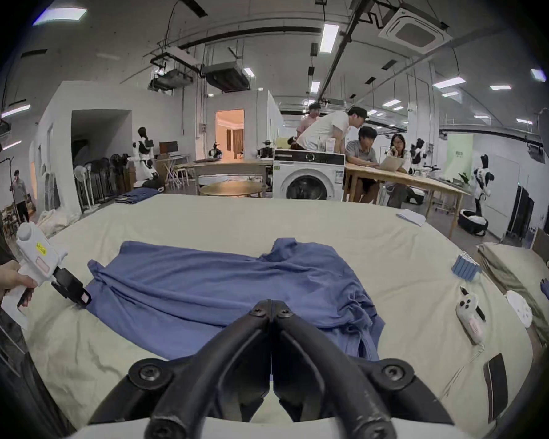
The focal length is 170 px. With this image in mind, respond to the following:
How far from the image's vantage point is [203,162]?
154.1 cm

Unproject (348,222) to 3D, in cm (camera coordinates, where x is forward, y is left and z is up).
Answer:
(67.1, -30.2, -1.0)

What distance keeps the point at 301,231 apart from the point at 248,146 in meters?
6.038

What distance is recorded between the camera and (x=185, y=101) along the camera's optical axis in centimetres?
465.3

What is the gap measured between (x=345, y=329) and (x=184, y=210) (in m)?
0.775

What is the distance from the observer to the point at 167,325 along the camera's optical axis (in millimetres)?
224

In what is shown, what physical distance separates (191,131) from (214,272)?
628.2 cm

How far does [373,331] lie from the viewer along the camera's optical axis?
21.6 centimetres

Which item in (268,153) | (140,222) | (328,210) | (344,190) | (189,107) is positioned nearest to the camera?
(140,222)

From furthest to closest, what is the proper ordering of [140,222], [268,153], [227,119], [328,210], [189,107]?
[227,119] → [189,107] → [268,153] → [328,210] → [140,222]

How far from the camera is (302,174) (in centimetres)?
136.6

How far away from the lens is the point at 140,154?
9.226ft

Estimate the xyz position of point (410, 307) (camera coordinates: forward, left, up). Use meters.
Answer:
(0.263, -0.285, -0.181)

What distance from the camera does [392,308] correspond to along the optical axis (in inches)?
10.58

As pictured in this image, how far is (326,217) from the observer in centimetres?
70.9

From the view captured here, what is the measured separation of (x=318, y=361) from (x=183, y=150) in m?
6.628

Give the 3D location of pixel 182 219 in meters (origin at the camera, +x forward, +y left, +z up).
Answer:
(0.652, 0.377, 0.003)

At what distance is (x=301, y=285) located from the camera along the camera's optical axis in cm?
33.1

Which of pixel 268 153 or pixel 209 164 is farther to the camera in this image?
pixel 268 153

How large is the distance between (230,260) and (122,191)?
4971 millimetres

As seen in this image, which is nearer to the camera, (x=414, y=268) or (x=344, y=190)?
(x=414, y=268)

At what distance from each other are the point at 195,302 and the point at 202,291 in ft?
0.101
